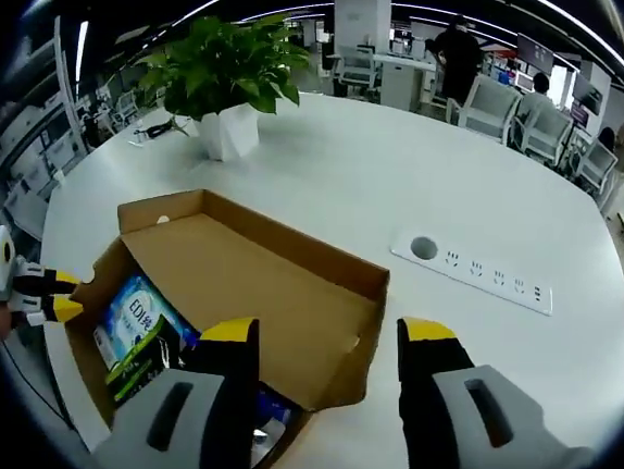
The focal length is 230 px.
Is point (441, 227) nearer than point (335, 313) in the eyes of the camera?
No

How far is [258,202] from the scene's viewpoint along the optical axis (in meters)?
0.382

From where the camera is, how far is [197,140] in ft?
1.958

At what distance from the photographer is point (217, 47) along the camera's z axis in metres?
0.295

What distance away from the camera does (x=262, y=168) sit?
1.487 feet

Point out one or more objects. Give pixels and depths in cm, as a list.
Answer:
- raised lid (261, 289): 22.2 cm
- power strip (473, 274): 25.7 cm

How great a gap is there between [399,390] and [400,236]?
20.9 cm

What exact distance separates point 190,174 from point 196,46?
289mm

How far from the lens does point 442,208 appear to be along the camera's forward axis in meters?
0.346

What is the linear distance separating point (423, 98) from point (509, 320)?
3.313 m

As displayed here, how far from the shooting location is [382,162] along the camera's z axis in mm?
444

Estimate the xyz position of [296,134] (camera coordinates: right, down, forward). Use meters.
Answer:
(-0.044, -0.258, 0.552)

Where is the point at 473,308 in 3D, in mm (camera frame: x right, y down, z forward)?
(201, 98, 227)

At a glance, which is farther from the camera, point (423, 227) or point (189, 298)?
point (423, 227)

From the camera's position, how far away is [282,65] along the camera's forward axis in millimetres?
362

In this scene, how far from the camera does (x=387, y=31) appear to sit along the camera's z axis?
3.318m

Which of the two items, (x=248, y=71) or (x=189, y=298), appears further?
(x=248, y=71)

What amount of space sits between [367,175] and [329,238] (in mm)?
170
